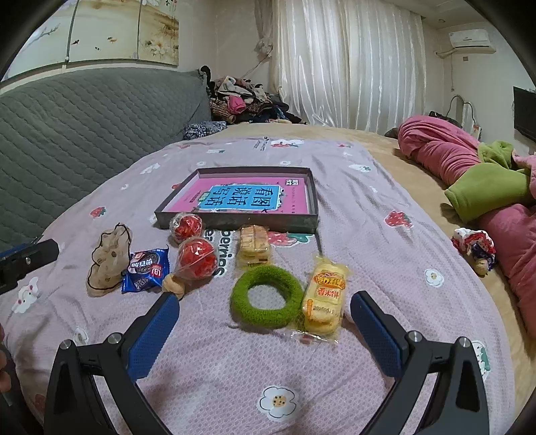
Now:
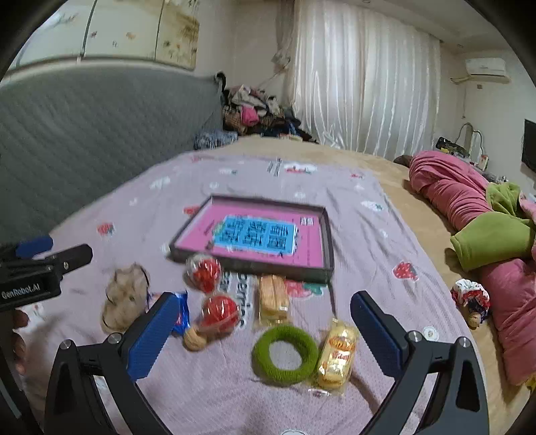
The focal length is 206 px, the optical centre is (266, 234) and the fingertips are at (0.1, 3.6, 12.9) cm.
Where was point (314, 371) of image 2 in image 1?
[298, 311]
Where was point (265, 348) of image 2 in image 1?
[243, 289]
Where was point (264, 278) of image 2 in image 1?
[245, 228]
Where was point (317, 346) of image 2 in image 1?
[302, 287]
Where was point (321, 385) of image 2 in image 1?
[308, 328]
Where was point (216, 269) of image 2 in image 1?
[197, 224]
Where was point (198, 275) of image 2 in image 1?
[180, 231]
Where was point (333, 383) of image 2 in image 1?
[322, 325]
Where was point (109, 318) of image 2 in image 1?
[93, 280]
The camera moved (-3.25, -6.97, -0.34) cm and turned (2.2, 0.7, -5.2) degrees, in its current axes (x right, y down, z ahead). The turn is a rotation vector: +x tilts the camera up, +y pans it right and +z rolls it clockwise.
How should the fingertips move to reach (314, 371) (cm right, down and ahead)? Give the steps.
In image 1: (298, 311)
Lens distortion: too large to triangulate
Depth by eye ≈ 19.4 cm
Right of the camera ≈ 5.5 cm
Down from the camera ≈ 15.8 cm
Offset = (right, down, depth) − fingertips = (5.5, 15.8, 19.4) − (0.1, 3.6, 12.9) = (5.4, 12.2, 6.5) cm
Would the fingertips close on that exact spot? no
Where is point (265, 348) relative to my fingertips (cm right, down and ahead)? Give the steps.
In image 1: (243, 289)
Lens distortion: too large to triangulate
Depth by eye ≈ 21.6 cm
Right of the camera ≈ -0.1 cm
Down from the camera ≈ 13.4 cm
Offset = (right, down, depth) − fingertips = (-0.1, 13.4, 21.6) − (0.1, 3.6, 12.9) = (-0.2, 9.8, 8.7) cm
Would the fingertips close on that exact spot? no
